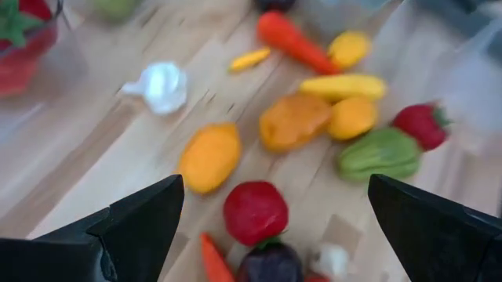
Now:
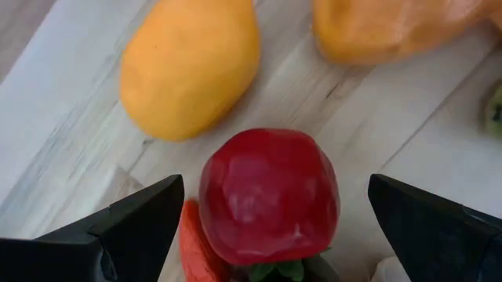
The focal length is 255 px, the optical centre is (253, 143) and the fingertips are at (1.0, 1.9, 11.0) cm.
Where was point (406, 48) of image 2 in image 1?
[297, 143]
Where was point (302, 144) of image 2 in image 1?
[266, 184]
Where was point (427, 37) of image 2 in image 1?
[303, 139]
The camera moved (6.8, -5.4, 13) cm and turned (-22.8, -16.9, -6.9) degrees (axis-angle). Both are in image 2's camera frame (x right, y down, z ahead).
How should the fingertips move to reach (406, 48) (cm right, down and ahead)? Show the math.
Match in image 1: (297, 143)
Lens distortion: small, but the parallax is too slight for a reliable depth
Estimated depth ~ 10.8 cm
Right of the camera = (x - centre x) * depth / focal length = (406 - 253) * 10.8 / 255 = 6.5 cm
Down from the camera = (y - centre y) * depth / focal length = (48 - 143) * 10.8 / 255 = -4.0 cm
From the fingertips = (right, down, depth) - fingertips = (6.5, -4.0, 10.8) - (1.0, 1.9, 11.0) = (5.5, -5.9, -0.2) cm
Between the fingers? no
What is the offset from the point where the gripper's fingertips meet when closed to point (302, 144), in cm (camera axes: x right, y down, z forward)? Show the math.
Match in image 1: (266, 184)
Lens distortion: small
Corrected for the turn = (266, 184) rotated by (22.8, 16.9, 6.9) degrees = (348, 86)
Disparity in y = 86 - 144 = -58 px
Pixels from centre = 86 - 143 = -57 px
Depth = (focal length * move down - pixels from centre * move ahead) / disparity = (255 * (-5.4) - (-57) * 13) / (-58) = (-1377 - (-741)) / (-58) = -636 / (-58) = 11.0 cm
Right of the camera = (x - centre x) * depth / focal length = (302 - 253) * 11.0 / 255 = 2.1 cm
Down from the camera = (y - centre y) * depth / focal length = (144 - 143) * 11.0 / 255 = 0.0 cm
From the fingertips = (right, down, depth) - fingertips = (2.1, 0.0, 11.0) - (1.0, 1.9, 11.0) = (1.1, -1.9, 0.0) cm
Between the fingers? maybe
